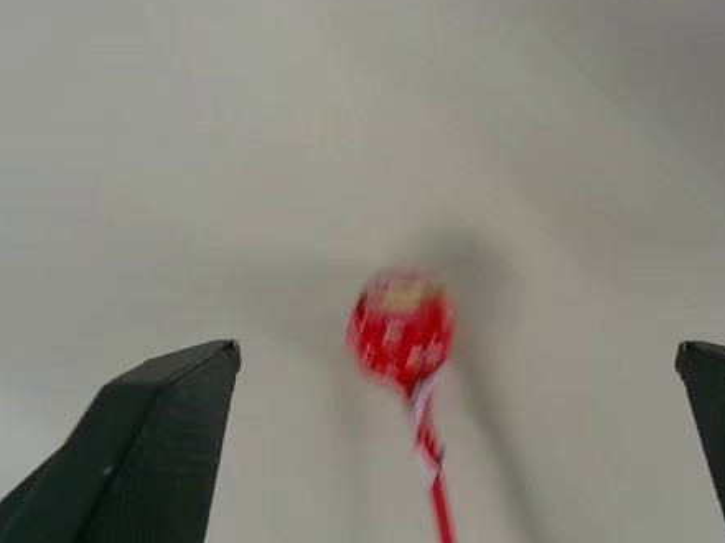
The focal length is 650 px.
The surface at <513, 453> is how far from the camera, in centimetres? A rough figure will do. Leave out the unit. 16
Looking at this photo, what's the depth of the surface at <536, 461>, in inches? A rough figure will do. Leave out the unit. 6
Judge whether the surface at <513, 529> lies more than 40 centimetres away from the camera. No.
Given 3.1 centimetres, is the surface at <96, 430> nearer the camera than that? No.
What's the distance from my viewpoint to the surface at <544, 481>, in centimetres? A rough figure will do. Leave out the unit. 16
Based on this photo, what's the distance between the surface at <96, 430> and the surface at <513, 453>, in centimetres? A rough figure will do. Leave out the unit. 12
